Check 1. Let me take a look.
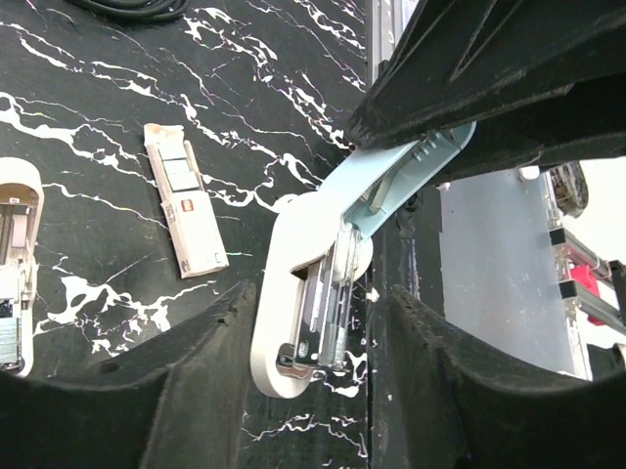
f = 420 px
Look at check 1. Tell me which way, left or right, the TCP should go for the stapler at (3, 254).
left
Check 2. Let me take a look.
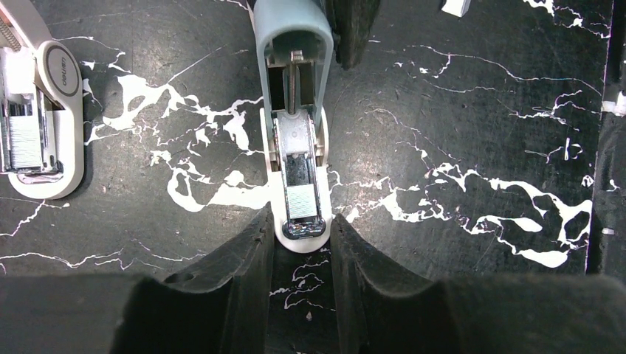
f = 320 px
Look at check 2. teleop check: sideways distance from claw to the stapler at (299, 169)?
1 millimeter to the left
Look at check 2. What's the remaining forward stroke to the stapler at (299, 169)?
approx. 7 millimeters
